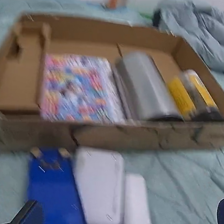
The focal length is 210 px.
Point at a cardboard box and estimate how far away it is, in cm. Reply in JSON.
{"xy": [150, 137], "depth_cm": 31.3}
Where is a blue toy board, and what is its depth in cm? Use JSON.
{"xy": [56, 195], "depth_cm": 22.5}
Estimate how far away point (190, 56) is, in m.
0.530
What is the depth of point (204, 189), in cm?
33.4
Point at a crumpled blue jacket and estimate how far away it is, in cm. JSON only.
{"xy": [218, 44], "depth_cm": 63.2}
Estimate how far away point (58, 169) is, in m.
0.257
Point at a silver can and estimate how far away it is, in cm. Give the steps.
Location: (147, 86)
Edges: (122, 103), (164, 81)
Size in the image = √((164 − 122)² + (103 − 81)²) = 47 px
True size ≈ 8.0 cm
Distance from the camera = focal length × true size ÷ size in the image = 210 × 8.0 ÷ 47 = 35.7 cm
